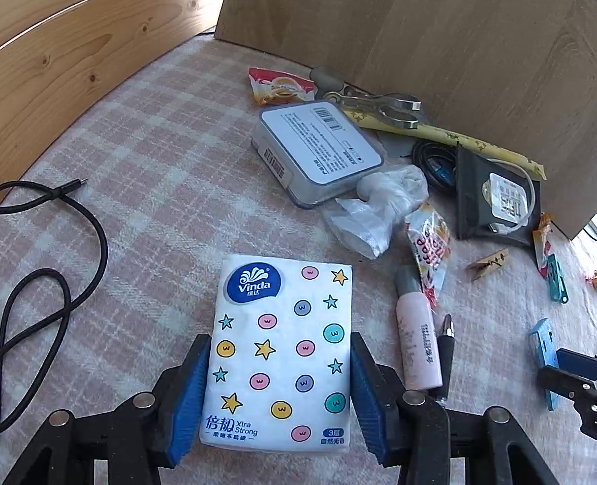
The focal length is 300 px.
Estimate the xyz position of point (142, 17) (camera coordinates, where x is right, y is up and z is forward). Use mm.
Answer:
(-137, 211, 193)

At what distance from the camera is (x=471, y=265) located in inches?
8.03

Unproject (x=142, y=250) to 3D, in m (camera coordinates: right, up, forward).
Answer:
(-0.082, -0.004, 0.144)

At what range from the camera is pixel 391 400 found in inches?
2.87

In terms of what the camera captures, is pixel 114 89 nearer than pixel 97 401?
No

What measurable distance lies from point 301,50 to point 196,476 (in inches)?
14.35

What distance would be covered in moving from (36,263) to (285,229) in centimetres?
14.8

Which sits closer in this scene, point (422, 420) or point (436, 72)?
point (422, 420)

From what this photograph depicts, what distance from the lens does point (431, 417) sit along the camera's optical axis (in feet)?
0.210

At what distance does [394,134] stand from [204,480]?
288mm

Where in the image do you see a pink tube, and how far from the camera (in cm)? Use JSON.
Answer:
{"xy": [417, 340], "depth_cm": 14.3}

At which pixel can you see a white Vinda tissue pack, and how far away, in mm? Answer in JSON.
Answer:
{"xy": [278, 321], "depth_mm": 102}

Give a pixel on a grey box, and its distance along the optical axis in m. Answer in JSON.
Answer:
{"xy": [318, 148], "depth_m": 0.181}

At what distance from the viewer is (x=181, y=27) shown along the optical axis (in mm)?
253

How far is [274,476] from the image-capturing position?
10.7 cm

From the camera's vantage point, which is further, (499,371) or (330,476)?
(499,371)

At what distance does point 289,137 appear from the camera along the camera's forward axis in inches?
7.01

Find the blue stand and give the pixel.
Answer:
(542, 355)

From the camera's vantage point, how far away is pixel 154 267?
14.2 centimetres

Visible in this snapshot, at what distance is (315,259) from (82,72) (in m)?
0.225

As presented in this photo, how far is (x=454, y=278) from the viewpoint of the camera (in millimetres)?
197
